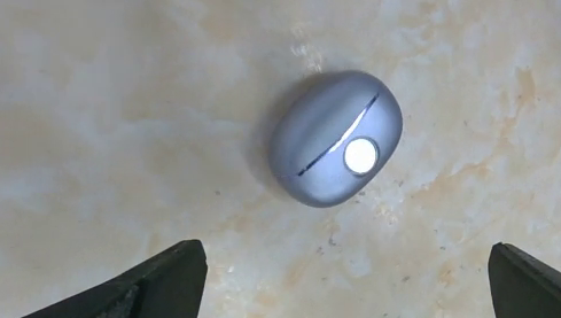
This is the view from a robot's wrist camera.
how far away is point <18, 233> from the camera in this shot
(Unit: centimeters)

About 20.5cm.

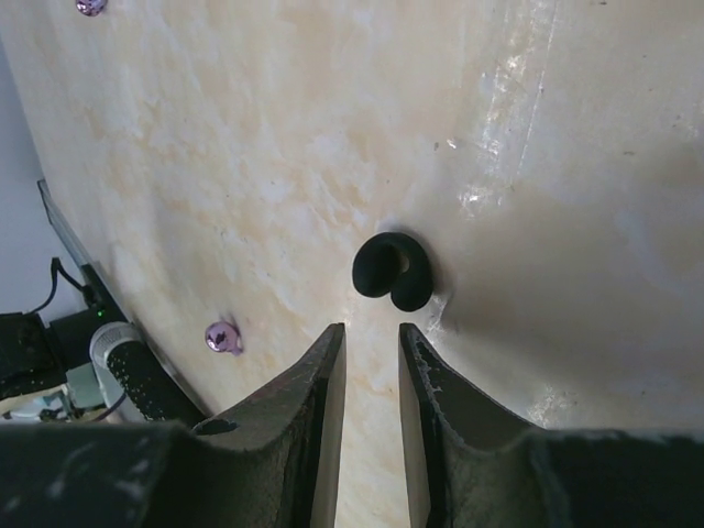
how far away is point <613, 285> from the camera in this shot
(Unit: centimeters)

About 10.0cm.

